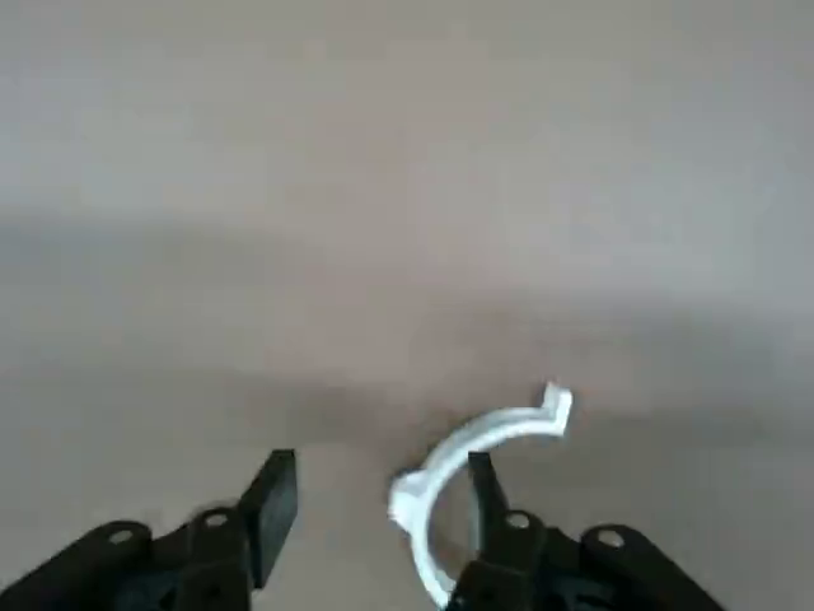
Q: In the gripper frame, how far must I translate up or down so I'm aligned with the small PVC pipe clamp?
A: Down 52 millimetres
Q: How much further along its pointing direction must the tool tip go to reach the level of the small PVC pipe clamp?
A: 90 millimetres
